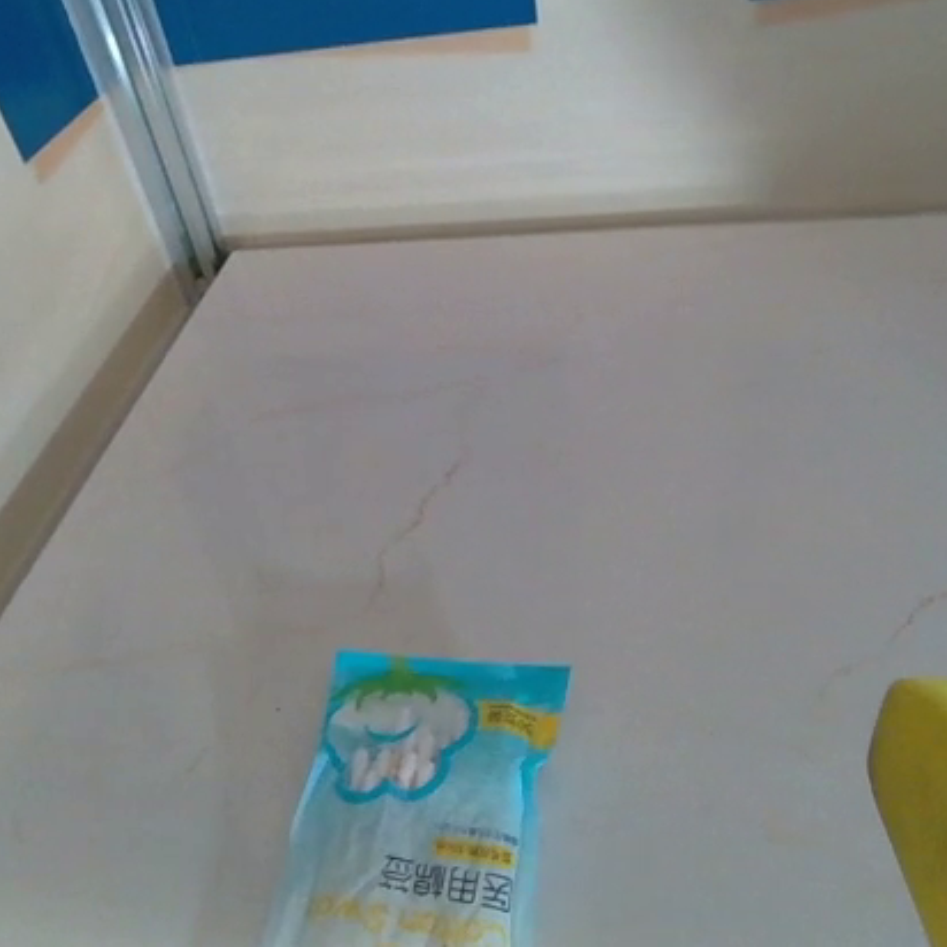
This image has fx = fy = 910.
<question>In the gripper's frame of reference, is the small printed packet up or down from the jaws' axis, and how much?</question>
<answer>Down by 0.184 metres</answer>
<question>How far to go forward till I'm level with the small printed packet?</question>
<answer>~0.143 metres</answer>
